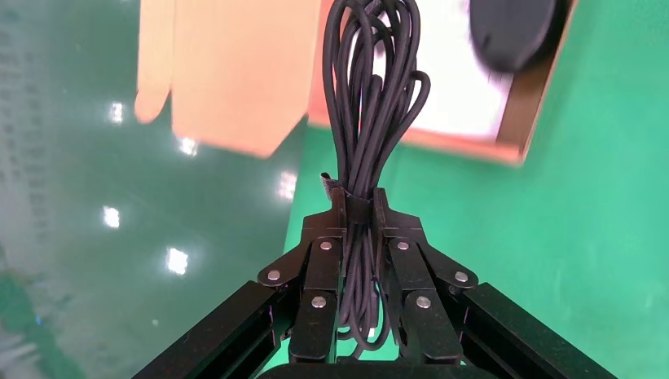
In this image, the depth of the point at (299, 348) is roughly 3.1 inches.
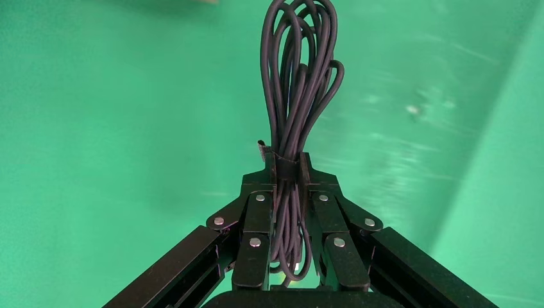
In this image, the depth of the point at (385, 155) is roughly 8.3 inches.
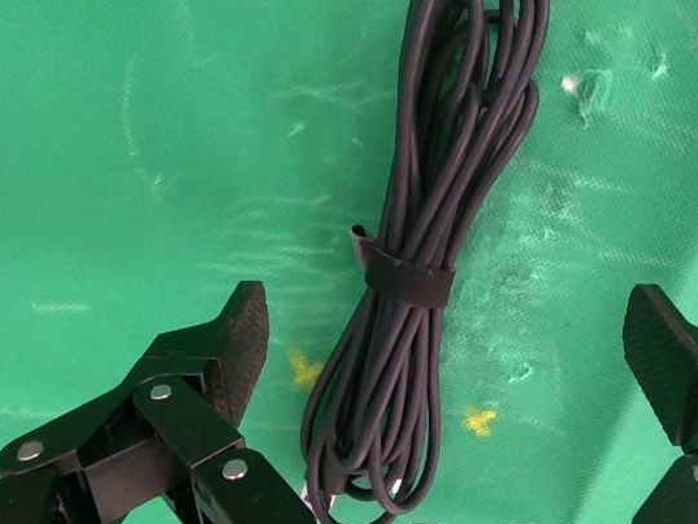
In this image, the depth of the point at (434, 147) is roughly 5.6 inches.
